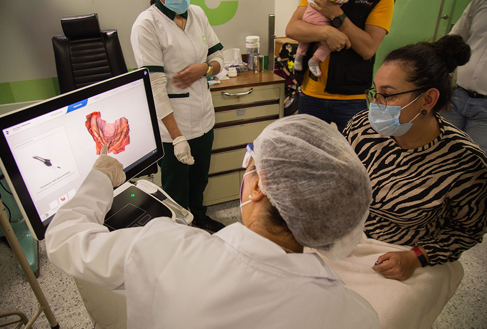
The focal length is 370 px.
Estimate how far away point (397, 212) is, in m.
1.03
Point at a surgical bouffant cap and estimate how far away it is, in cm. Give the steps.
Location: (312, 179)
Opposite edges: (277, 120), (345, 234)
Apparent size = √((345 - 277)² + (234 - 120)²) = 133 px
Real size ≈ 23.7 cm
Distance from the camera = focal length × real size / apparent size = 370 × 23.7 / 133 = 65.9 cm
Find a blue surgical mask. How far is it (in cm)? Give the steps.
Location: (389, 119)
Opposite edges: (368, 117), (412, 123)
Apparent size = √((412 - 368)² + (123 - 117)²) = 44 px
Real size ≈ 12.2 cm
Distance from the camera = focal length × real size / apparent size = 370 × 12.2 / 44 = 102.6 cm
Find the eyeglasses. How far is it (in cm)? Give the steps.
Location: (382, 97)
Opposite edges: (365, 98), (422, 89)
Apparent size = √((422 - 365)² + (98 - 89)²) = 58 px
Real size ≈ 16.4 cm
Distance from the camera = focal length × real size / apparent size = 370 × 16.4 / 58 = 104.6 cm
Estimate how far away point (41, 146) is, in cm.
81.8
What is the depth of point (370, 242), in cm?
109.0
